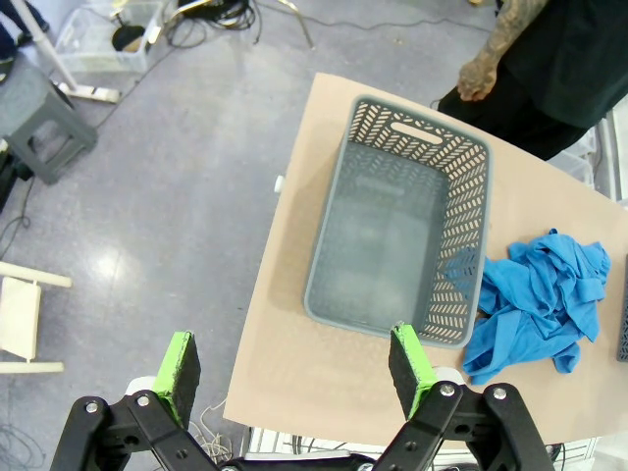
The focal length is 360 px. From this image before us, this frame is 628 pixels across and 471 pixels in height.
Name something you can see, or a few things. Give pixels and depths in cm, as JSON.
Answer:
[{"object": "basket", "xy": [402, 231], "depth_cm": 55.5}]

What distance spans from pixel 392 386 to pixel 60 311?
1.363 m

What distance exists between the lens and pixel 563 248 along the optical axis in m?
0.520

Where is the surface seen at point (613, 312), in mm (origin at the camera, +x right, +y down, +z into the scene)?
(720, 180, 619)

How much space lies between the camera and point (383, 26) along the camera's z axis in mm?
1685

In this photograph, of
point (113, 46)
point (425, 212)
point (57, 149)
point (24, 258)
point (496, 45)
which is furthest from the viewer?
point (113, 46)

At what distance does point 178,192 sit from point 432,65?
144.8 centimetres

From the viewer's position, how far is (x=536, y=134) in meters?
0.782

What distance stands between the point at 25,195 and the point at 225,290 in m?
1.073

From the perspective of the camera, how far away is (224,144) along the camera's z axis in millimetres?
1432

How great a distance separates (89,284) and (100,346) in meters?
0.258

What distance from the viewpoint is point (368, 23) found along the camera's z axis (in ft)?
5.490

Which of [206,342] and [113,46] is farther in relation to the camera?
[113,46]

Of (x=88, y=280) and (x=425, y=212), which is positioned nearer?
(x=425, y=212)

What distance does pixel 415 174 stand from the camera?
576 millimetres

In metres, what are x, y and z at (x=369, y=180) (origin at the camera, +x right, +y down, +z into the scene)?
(0.089, -0.092, 0.561)

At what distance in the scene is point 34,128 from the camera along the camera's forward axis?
977 mm

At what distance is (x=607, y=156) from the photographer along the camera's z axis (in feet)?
6.161
